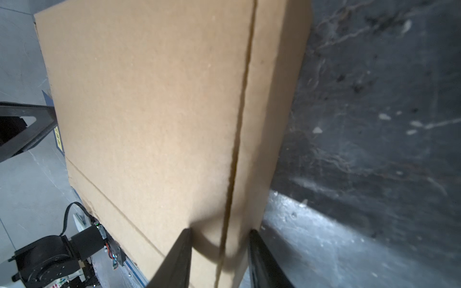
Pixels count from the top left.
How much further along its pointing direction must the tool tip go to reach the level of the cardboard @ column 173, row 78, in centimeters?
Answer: 1.4 centimeters
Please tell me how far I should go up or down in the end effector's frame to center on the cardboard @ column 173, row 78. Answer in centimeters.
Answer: up by 8.0 centimeters
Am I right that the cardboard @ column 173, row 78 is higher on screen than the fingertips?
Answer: yes
